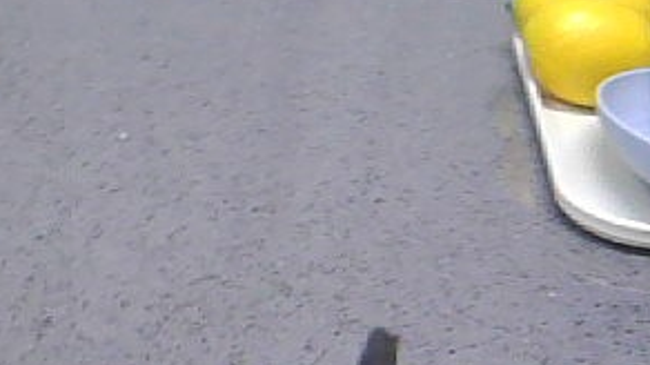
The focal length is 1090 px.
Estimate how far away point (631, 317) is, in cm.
41.9
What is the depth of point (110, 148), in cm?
49.1
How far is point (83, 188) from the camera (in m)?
0.45
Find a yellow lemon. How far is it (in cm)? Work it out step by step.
Position in the image: (584, 38)
Endpoints: (536, 75), (640, 11)
Size in the image = √((640 − 536)² + (75 − 11)²) = 122 px
Real size ≈ 6.5 cm
Distance = focal length × real size / size in the image = 1090 × 6.5 / 122 = 58.1 cm
